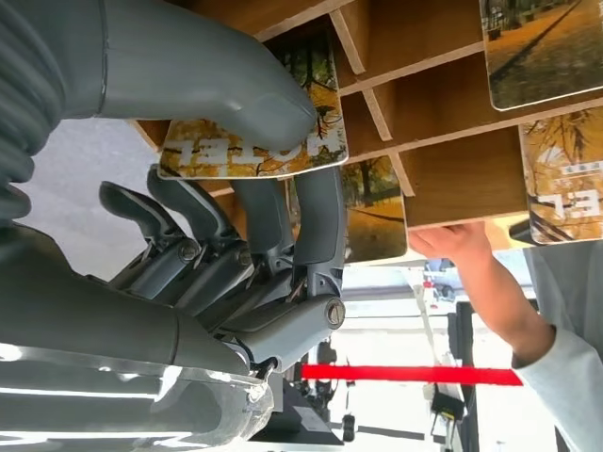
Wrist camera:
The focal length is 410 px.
The distance between the lens and pixel (501, 300) is 536 millimeters.
In camera coordinates, pixel (586, 140) has a depth of 131 millimeters.
Of pixel (542, 166) and pixel (511, 45), the one farther from the camera is pixel (542, 166).
Pixel (521, 40) sits 102 millimeters from the camera.
Seen from the camera, pixel (491, 48) lies at a depth of 105 millimeters.
Pixel (396, 195) has a depth from the camera of 165 millimeters.
A straight line from pixel (396, 195) to pixel (491, 48) would be 69 millimeters long.
